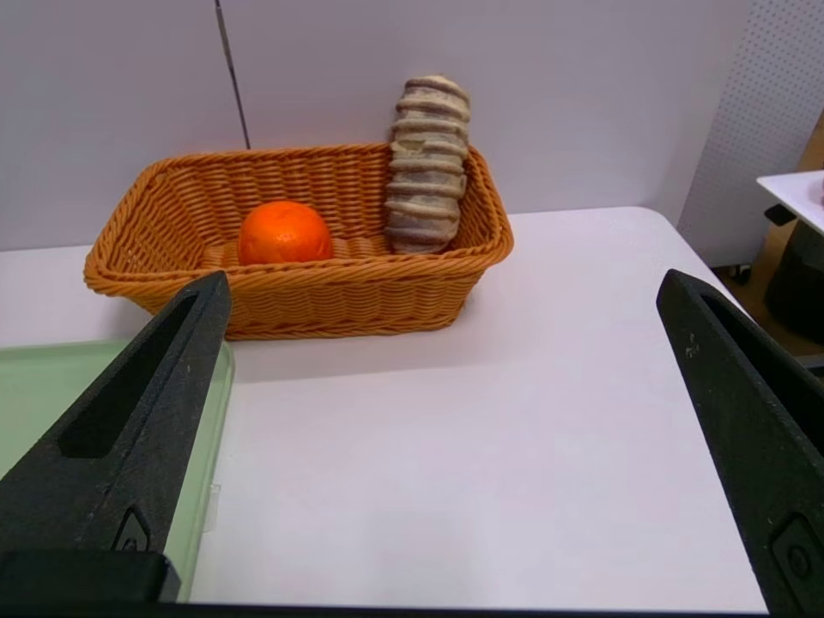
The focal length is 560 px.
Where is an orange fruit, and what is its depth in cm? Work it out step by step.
Position in the image: (284, 230)
Edges: (239, 234), (328, 229)
Span in pixels = √((328 − 239)² + (234 − 229)²) = 89 px
Physical span ≈ 6.6 cm
Distance from the camera = focal length × physical span / span in pixels = 560 × 6.6 / 89 = 41.5 cm
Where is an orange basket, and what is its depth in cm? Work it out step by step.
Position in the image: (368, 293)
Edges: (89, 254), (510, 232)
Span in pixels = √((510 − 89)² + (254 − 232)²) = 422 px
Physical span ≈ 29.1 cm
Distance from the camera = focal length × physical span / span in pixels = 560 × 29.1 / 422 = 38.6 cm
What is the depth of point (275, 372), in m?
0.41
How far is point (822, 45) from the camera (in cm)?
111.0
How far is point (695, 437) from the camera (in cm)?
35.4
